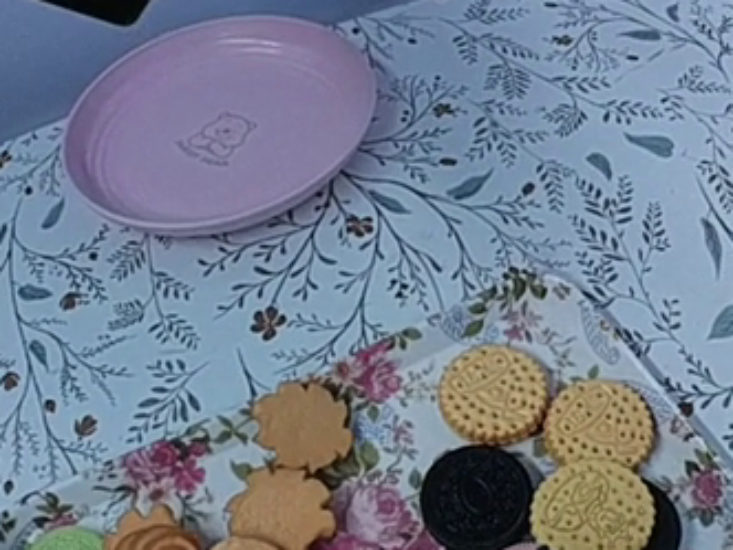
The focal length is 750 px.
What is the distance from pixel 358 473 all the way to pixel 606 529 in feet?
0.346

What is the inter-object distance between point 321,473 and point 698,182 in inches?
10.43

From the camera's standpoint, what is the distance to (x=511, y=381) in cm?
32.2

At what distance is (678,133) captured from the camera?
0.428 m

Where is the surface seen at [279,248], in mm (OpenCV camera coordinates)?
(-47, -14, 404)

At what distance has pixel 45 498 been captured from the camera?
304 millimetres

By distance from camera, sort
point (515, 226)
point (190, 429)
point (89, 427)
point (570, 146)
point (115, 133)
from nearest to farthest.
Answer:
point (190, 429) < point (89, 427) < point (515, 226) < point (570, 146) < point (115, 133)

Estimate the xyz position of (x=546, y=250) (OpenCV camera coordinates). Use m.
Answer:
(0.093, -0.012, 0.384)

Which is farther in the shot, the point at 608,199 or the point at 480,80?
the point at 480,80

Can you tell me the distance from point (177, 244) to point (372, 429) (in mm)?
161

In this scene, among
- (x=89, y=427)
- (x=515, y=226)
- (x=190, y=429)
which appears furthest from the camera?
(x=515, y=226)

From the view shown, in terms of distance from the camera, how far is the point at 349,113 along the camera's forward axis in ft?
1.444

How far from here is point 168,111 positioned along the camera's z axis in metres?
0.477

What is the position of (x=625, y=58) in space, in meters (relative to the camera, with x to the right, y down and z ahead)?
(0.177, -0.146, 0.478)

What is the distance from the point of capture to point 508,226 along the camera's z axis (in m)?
0.397

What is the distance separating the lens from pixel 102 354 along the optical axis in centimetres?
37.0

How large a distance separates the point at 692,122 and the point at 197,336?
320mm

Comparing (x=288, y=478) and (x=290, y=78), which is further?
(x=290, y=78)

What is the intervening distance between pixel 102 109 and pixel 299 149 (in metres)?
0.144

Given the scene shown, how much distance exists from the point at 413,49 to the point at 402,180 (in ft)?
0.427

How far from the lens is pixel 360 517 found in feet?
0.986

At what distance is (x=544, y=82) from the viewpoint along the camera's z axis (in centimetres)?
46.8

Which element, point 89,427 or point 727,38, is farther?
point 727,38
